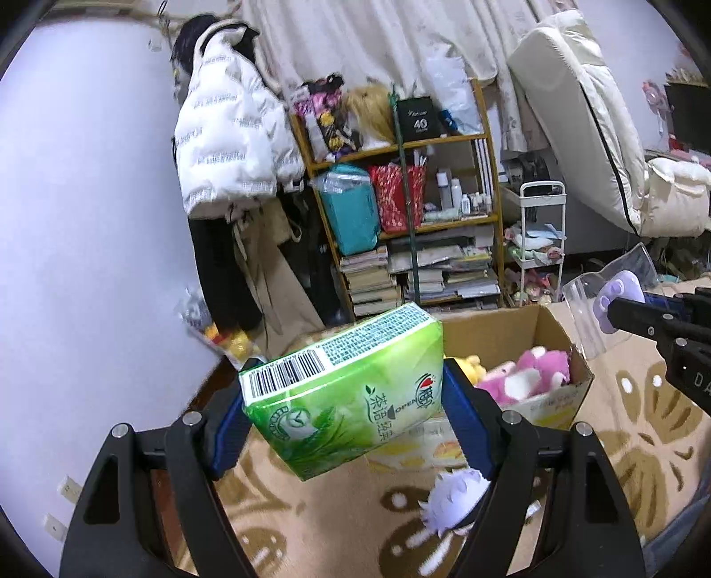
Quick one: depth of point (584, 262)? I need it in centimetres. ~112.6 cm
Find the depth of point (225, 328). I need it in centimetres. ~97.0 cm
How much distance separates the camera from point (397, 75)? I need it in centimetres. ~84.5 cm
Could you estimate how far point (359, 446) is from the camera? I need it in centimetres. ~9.3 cm
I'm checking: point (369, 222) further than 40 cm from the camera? yes
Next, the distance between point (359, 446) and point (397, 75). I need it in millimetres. ~1205 mm
